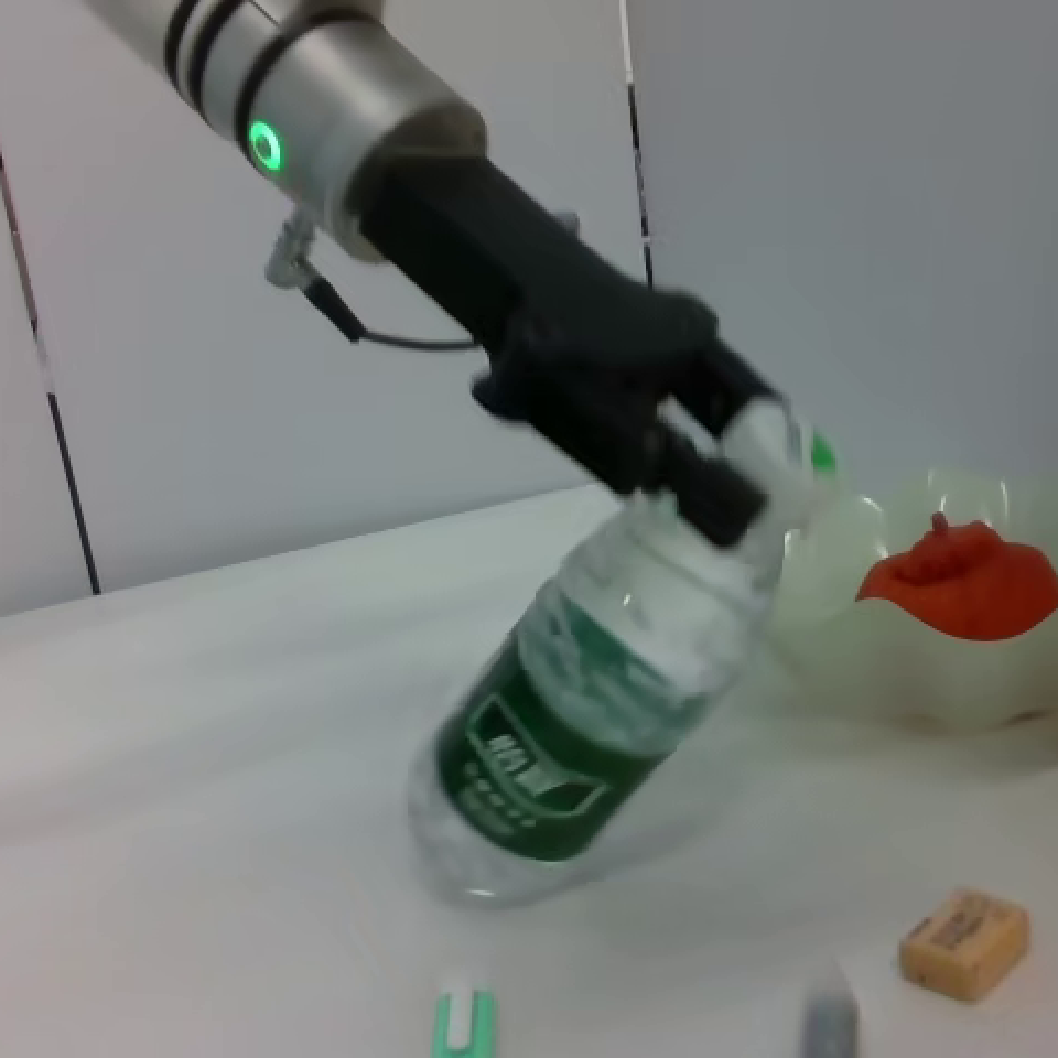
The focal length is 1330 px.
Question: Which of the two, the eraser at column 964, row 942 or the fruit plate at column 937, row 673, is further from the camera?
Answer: fruit plate

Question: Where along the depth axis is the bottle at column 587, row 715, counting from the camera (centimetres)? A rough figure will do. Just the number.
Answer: 36

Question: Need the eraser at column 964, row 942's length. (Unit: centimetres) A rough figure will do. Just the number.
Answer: 3

